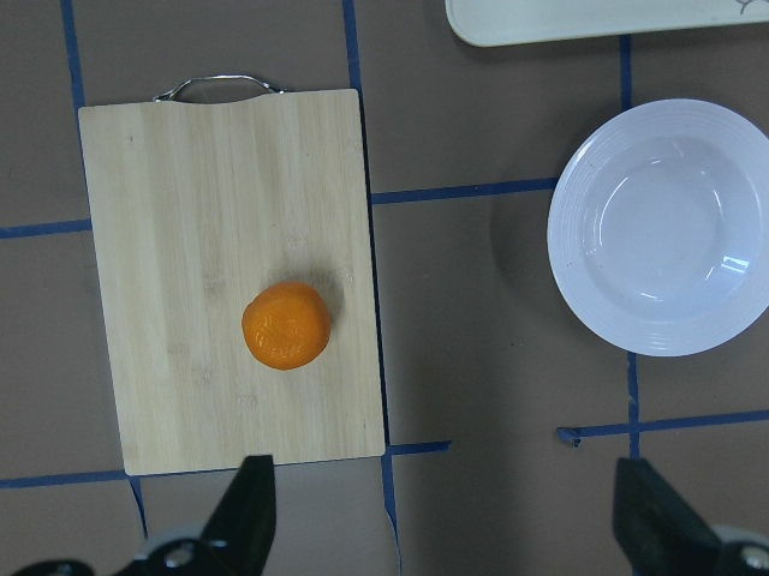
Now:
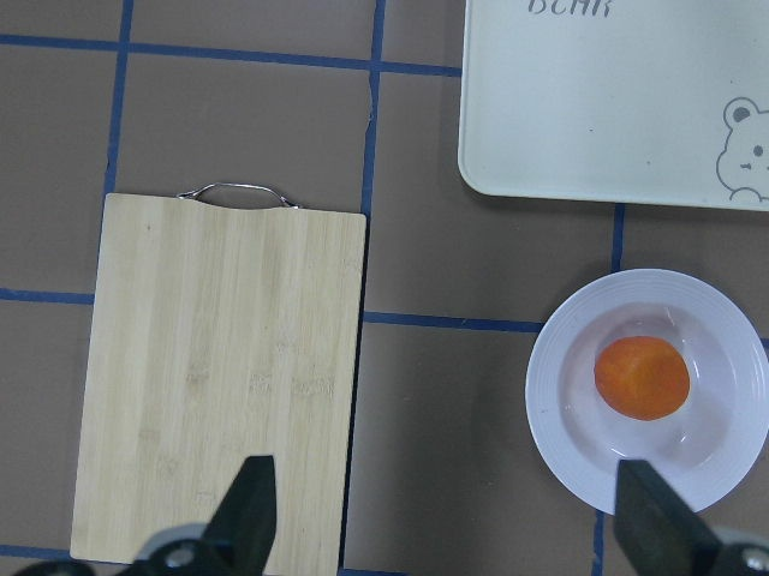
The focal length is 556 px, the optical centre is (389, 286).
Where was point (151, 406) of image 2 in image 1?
[174, 321]
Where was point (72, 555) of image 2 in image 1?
[128, 472]
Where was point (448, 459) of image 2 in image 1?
[478, 327]
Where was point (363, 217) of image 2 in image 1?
[354, 92]
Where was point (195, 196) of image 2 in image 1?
[172, 96]
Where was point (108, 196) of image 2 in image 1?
[81, 111]
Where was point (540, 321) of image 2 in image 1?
[554, 175]
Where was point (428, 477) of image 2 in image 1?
[460, 347]
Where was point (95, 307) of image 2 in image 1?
[95, 231]
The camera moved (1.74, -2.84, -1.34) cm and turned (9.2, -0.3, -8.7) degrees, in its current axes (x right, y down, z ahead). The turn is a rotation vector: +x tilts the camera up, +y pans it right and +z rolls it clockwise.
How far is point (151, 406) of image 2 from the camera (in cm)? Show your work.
Same point in image 1: (174, 321)
Lens distortion: small
With the camera's turn undone = (174, 321) rotated by (-9.2, 0.3, 8.7) degrees = (164, 378)
Disparity in y = 378 - 406 = -28 px
Pixels from centre = 378 - 286 = 92 px
Depth = (focal length × move down - pixels from centre × move ahead) / disparity = (556 × (-2.84) - 92 × (-1.34)) / (-28) = (-1579.04 - (-123.28)) / (-28) = -1455.76 / (-28) = 52.0 cm
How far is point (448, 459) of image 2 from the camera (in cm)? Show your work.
Same point in image 1: (478, 327)
Lens distortion: small
With the camera's turn undone = (478, 327) rotated by (-9.2, 0.3, 8.7) degrees = (469, 432)
Disparity in y = 432 - 459 = -27 px
Pixels from centre = 432 - 286 = 146 px
Depth = (focal length × move down - pixels from centre × move ahead) / disparity = (556 × (-2.84) - 146 × (-1.34)) / (-27) = (-1579.04 - (-195.64)) / (-27) = -1383.4 / (-27) = 51.2 cm
